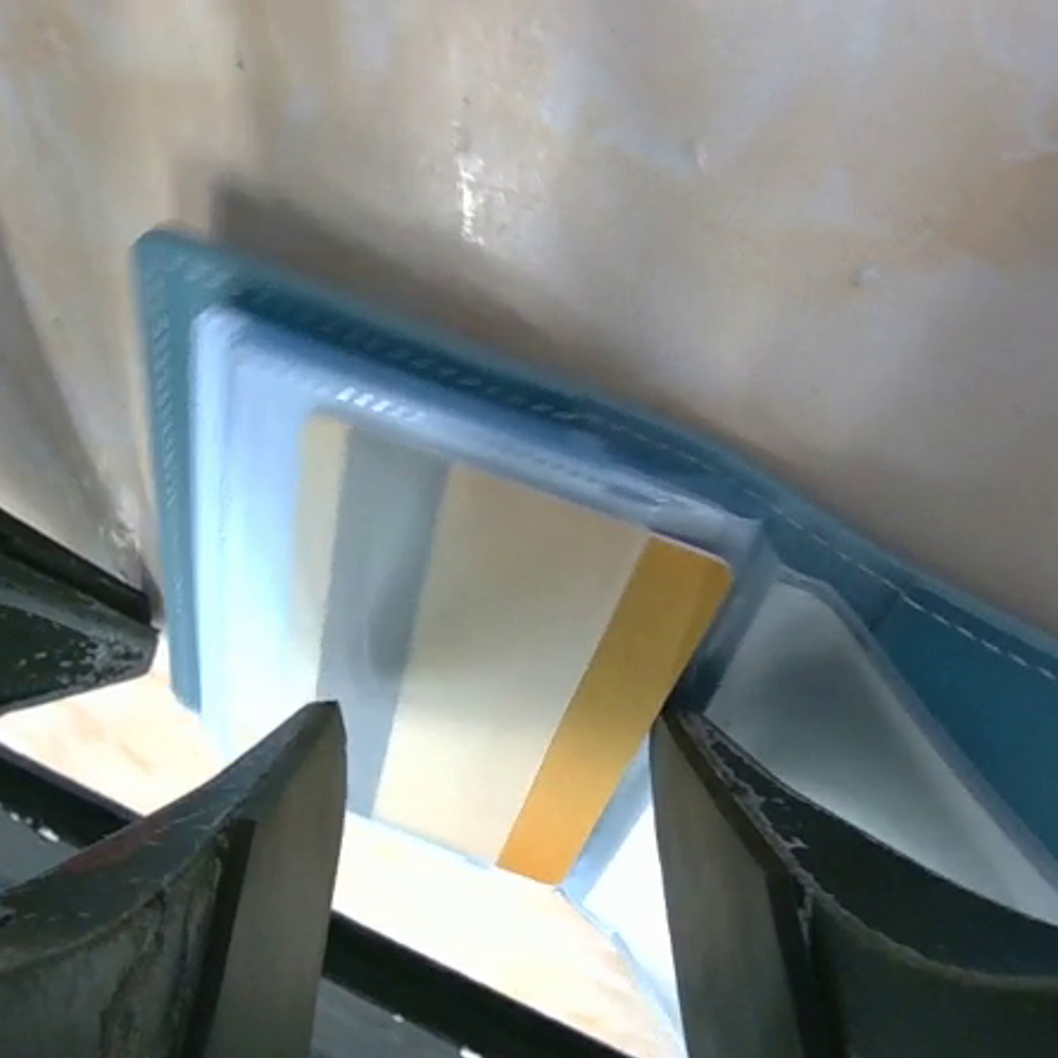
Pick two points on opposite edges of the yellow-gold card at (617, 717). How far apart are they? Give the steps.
True size ~ 1.1 cm
Opposite edges: (573, 696), (648, 732)
Size in the image = sqrt((648 - 573)**2 + (732 - 696)**2) = 83 px
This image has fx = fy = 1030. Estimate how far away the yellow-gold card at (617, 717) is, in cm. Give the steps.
Depth = focal length * true size / size in the image = 1030 * 1.1 / 83 = 13.7 cm
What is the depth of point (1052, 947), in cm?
6.6
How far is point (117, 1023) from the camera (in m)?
0.061
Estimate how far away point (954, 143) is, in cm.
9.1
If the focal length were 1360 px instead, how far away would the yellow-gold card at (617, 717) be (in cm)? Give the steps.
Depth = focal length * true size / size in the image = 1360 * 1.1 / 83 = 18.0 cm
